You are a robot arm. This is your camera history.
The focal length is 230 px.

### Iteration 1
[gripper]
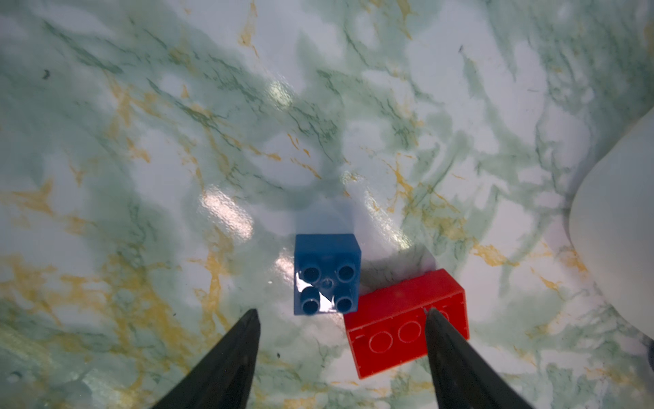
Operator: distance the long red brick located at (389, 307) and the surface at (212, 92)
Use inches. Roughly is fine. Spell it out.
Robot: five inches

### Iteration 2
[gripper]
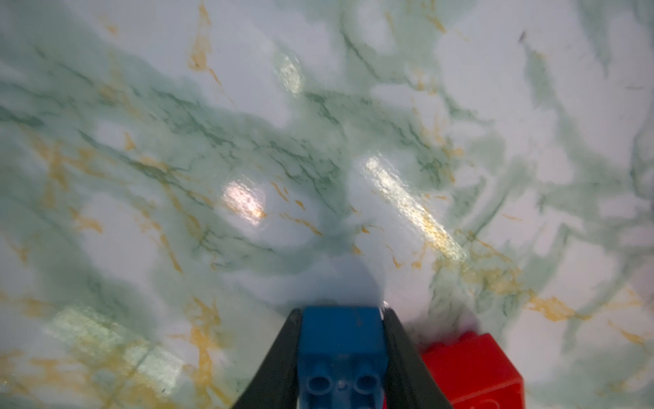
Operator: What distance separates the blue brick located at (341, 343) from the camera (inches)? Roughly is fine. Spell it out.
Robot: three inches
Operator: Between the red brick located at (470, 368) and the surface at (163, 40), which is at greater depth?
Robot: the red brick located at (470, 368)
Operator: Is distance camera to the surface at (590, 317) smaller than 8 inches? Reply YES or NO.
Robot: YES
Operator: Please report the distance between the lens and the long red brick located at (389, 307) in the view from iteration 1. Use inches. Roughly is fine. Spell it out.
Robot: five inches
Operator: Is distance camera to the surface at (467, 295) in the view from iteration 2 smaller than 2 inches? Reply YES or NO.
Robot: NO
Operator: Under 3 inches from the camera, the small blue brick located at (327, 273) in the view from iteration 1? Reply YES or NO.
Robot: NO
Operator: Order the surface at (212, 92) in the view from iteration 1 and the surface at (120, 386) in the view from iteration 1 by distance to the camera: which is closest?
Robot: the surface at (212, 92) in the view from iteration 1
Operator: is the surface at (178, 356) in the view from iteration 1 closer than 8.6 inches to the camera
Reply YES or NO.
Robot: YES
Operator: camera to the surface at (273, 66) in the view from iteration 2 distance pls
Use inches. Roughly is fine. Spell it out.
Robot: three inches
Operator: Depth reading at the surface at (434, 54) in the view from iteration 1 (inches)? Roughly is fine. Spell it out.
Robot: four inches
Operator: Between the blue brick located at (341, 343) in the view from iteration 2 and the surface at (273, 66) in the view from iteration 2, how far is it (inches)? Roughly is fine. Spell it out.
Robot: four inches
